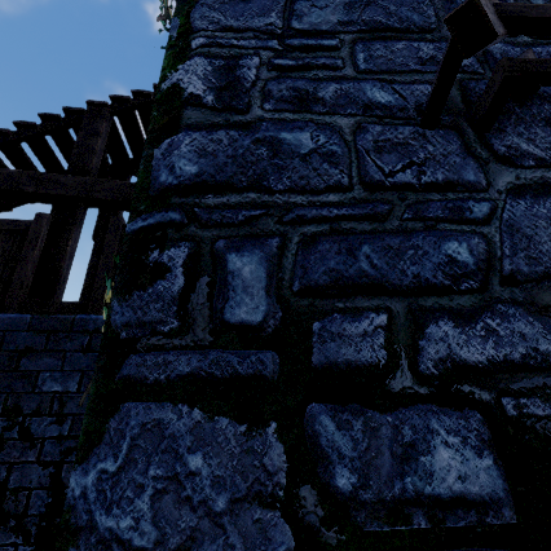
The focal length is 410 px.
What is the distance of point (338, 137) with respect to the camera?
98.8 inches

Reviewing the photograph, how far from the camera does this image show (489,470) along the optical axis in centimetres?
170

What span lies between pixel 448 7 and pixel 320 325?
9.26ft

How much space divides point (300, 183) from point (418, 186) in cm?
69

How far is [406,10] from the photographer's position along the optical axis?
119 inches

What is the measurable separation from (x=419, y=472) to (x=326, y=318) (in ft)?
2.53

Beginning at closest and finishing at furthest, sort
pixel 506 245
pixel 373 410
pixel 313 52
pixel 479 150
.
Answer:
pixel 373 410 < pixel 506 245 < pixel 479 150 < pixel 313 52

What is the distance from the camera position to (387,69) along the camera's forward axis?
109 inches

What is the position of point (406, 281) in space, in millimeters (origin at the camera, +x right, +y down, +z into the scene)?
(685, 28, 2082)

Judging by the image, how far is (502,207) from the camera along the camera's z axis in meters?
2.24

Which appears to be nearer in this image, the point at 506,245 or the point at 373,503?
the point at 373,503

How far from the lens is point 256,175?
2411 millimetres

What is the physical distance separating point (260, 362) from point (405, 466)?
764mm

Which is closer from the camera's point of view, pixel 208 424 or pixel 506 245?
pixel 208 424

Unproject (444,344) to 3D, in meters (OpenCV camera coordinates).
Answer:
(0.82, 0.33, 1.93)

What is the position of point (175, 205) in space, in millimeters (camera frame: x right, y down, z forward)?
(-541, -395, 2350)

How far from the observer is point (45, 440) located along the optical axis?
3.85 meters

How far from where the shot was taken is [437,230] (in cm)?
220

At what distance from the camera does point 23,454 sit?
12.5 feet

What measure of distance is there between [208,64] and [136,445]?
2375 mm

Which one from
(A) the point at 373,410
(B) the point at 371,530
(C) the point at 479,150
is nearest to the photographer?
(B) the point at 371,530

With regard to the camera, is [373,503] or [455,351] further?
[455,351]

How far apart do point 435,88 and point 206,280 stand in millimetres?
1668
